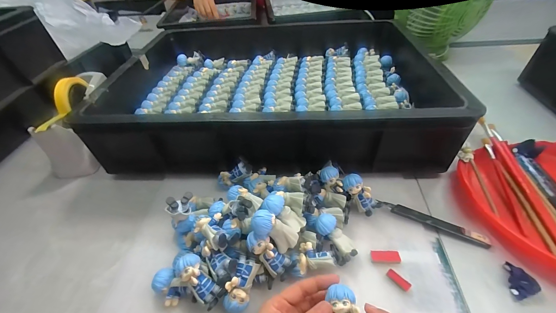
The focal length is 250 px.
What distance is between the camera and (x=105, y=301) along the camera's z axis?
0.971ft

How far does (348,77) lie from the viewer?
0.530 meters

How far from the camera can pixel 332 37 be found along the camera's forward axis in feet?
2.184

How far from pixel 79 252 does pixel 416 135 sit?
0.501 meters

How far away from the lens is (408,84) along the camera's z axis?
515mm

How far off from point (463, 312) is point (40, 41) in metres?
0.839

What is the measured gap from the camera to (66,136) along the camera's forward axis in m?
0.413

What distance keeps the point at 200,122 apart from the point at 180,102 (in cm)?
19.9

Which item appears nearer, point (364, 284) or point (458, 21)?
point (364, 284)

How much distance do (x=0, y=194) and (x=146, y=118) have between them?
12.77 inches

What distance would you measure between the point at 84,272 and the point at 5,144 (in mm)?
362

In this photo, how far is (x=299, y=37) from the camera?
666mm

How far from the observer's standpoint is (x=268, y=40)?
2.157 ft

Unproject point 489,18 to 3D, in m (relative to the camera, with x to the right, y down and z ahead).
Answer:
(0.870, -0.568, 1.016)

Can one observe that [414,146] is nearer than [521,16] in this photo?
Yes

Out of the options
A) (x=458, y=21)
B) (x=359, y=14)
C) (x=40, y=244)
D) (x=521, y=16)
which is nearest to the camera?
(x=40, y=244)

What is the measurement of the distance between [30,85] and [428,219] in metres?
0.748

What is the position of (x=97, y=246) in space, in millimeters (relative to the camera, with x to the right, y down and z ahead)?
(-255, 127, 348)

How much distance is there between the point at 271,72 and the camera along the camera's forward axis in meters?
0.577

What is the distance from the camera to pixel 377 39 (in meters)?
0.600

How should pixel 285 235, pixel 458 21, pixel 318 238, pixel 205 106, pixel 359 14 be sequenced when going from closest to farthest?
pixel 285 235, pixel 318 238, pixel 205 106, pixel 458 21, pixel 359 14

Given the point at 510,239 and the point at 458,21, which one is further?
the point at 458,21

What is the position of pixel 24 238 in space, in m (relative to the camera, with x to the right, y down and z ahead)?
(-0.378, 0.122, 0.368)
